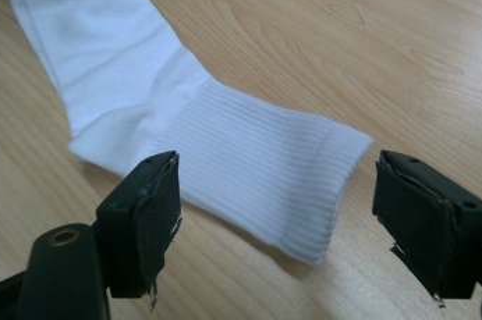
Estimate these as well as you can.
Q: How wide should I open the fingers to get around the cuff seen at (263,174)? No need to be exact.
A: 69 millimeters
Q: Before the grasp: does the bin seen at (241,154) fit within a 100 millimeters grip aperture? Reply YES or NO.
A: I can't see the bin here.
